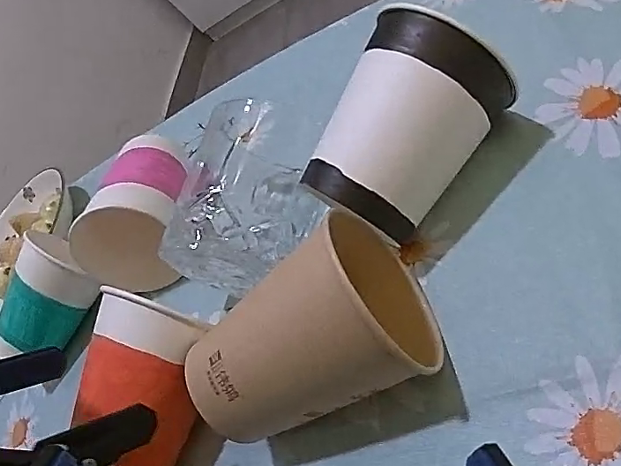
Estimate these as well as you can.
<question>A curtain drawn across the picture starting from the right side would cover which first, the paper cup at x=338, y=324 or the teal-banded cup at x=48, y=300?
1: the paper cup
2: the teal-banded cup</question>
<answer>1</answer>
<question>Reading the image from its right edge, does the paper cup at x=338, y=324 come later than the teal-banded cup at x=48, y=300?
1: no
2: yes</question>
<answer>1</answer>
